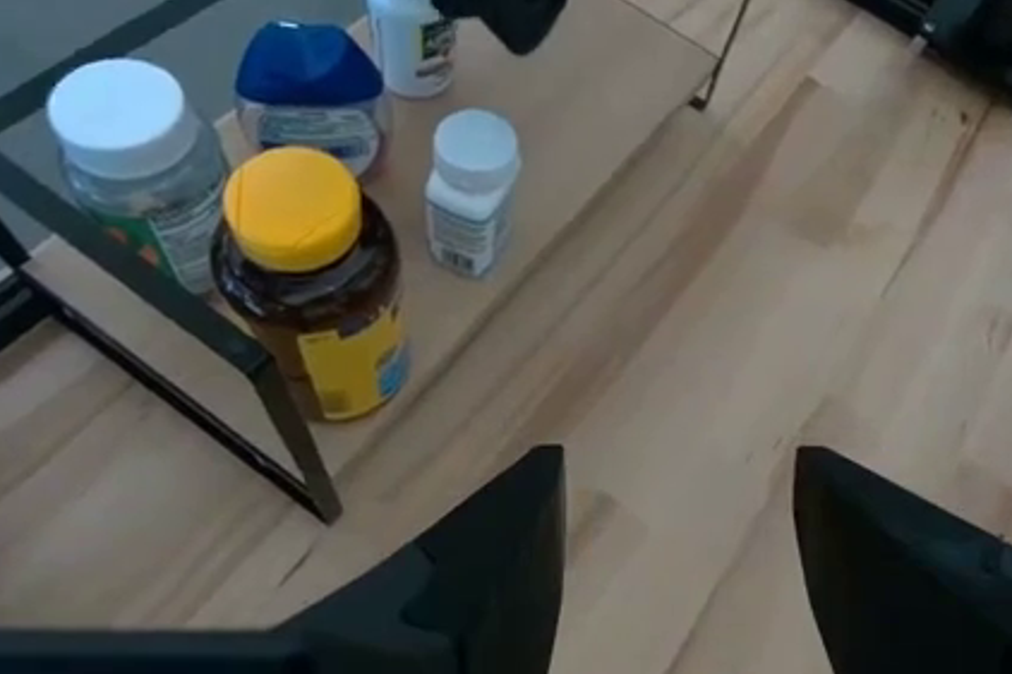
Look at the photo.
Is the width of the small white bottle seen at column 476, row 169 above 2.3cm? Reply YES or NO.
YES.
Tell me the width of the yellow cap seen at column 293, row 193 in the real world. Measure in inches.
It's about 1.8in across.
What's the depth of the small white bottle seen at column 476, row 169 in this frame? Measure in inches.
Depth: 14.5in.
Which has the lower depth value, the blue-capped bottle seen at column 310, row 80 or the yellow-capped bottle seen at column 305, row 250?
The yellow-capped bottle, I think.
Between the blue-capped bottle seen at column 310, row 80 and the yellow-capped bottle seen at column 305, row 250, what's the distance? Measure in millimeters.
138mm or so.
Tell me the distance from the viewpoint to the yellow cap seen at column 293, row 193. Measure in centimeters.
Depth: 28.1cm.
